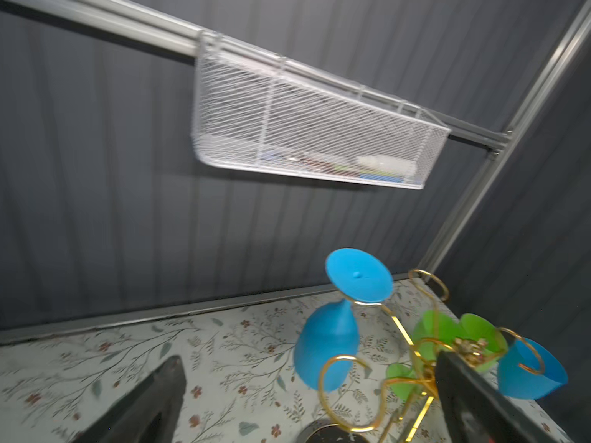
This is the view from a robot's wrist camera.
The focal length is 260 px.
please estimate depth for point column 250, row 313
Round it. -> 23 inches
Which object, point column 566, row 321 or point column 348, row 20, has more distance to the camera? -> Point column 566, row 321
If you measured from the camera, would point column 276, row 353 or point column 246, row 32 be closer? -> Point column 246, row 32
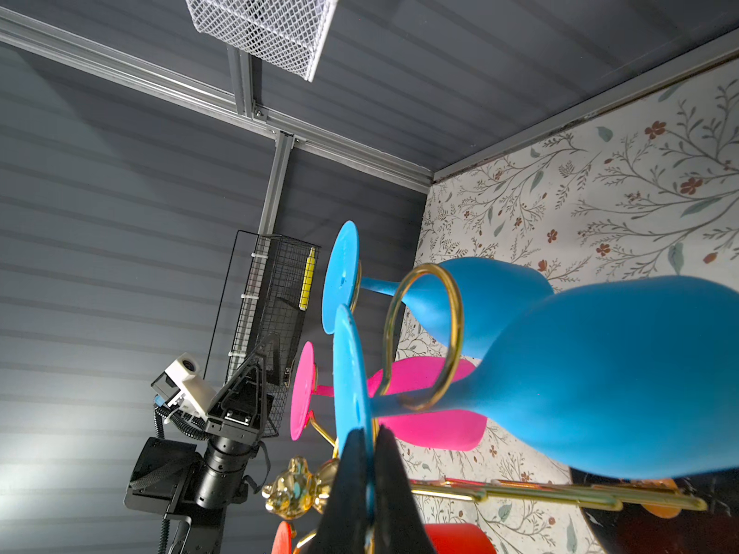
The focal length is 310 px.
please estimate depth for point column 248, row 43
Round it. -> 11 inches
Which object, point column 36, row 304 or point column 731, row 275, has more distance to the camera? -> Point column 36, row 304
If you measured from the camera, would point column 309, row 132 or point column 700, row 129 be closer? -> Point column 700, row 129
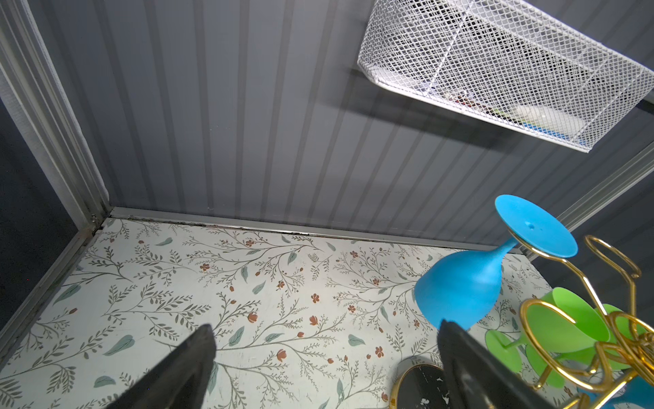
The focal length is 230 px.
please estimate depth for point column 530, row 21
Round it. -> 13 inches
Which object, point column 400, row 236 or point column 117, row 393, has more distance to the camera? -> Point column 400, row 236
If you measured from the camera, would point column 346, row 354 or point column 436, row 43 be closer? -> Point column 436, row 43
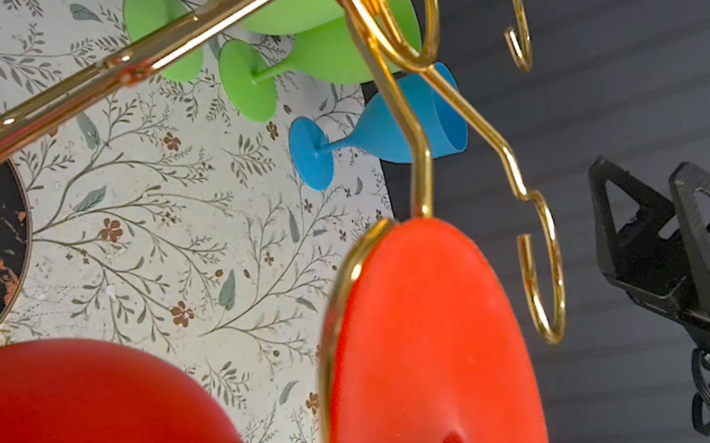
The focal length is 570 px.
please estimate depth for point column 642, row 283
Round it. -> 14 inches
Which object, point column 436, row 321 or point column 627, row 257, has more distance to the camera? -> Point column 627, row 257
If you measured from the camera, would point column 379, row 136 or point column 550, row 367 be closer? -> Point column 379, row 136
